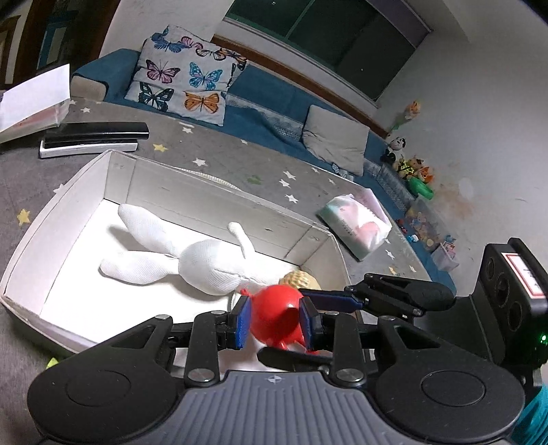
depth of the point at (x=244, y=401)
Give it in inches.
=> approx. 1.9in
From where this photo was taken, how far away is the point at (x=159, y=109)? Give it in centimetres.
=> approx. 116.8cm
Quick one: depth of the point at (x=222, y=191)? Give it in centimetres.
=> approx. 26.7cm
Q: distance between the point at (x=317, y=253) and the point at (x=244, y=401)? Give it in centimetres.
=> approx. 28.7cm
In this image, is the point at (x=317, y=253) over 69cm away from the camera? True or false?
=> false
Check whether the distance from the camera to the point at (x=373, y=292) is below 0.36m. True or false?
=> true
